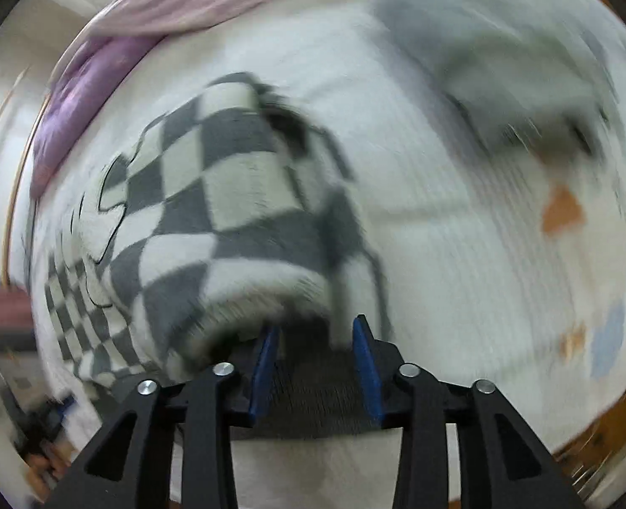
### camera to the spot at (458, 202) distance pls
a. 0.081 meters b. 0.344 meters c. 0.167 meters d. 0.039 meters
c

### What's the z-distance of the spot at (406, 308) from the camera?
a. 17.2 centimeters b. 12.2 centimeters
a

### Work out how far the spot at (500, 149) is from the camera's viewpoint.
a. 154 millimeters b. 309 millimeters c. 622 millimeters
a

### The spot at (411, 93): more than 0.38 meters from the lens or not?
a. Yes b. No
b

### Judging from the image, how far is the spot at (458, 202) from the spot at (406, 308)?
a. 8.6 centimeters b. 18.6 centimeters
a

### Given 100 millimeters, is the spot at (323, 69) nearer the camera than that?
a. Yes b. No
b

